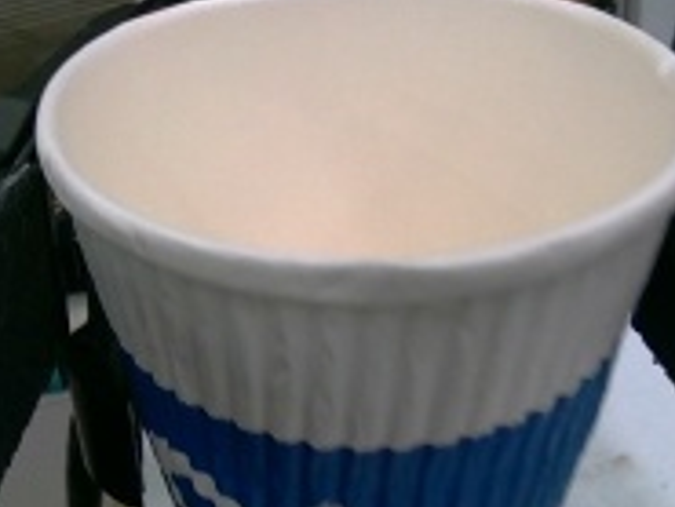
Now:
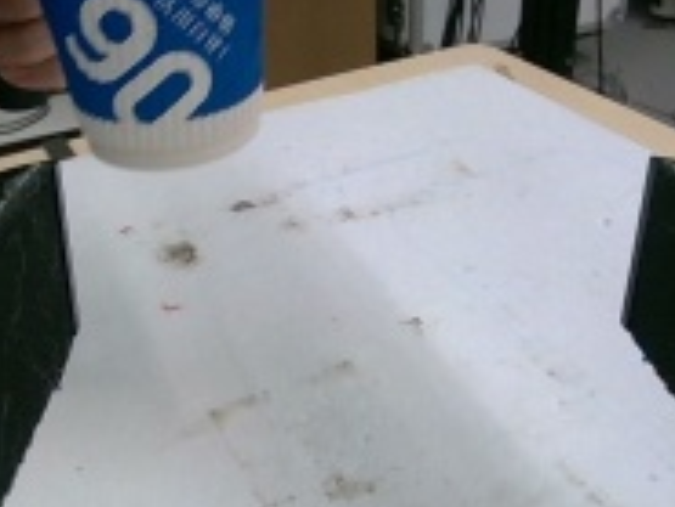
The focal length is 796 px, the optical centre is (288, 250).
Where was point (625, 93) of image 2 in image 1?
out of view
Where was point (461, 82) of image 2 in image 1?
out of view
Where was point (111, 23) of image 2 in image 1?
moved
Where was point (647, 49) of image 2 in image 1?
out of view
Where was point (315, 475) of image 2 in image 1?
out of view
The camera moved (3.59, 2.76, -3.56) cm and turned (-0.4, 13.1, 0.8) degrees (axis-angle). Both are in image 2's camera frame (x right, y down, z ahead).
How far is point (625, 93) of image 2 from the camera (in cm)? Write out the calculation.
Match in image 1: out of view, so can't triangulate
Estimated depth ~ 241.9 cm
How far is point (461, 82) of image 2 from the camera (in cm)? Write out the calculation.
Match in image 1: out of view, so can't triangulate
Estimated depth ~ 70.4 cm
